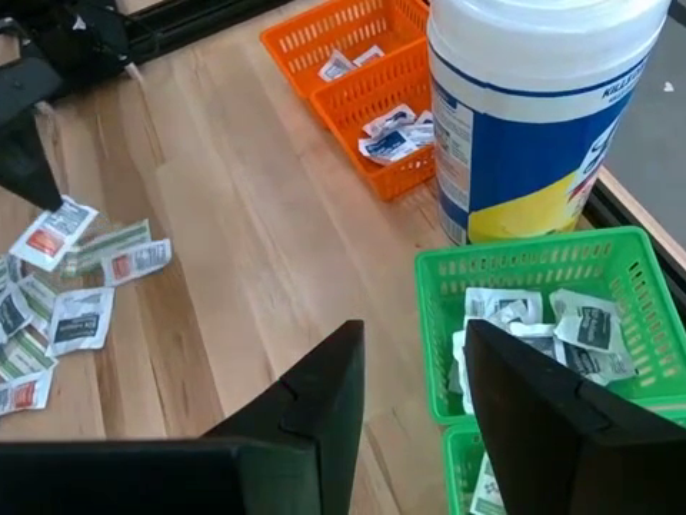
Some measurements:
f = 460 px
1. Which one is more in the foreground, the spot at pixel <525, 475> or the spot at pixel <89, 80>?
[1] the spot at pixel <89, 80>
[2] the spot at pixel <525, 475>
2
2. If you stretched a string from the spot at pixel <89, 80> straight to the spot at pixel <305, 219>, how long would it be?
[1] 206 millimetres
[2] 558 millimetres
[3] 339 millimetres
3
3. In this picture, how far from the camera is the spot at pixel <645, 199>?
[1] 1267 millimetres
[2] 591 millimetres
1
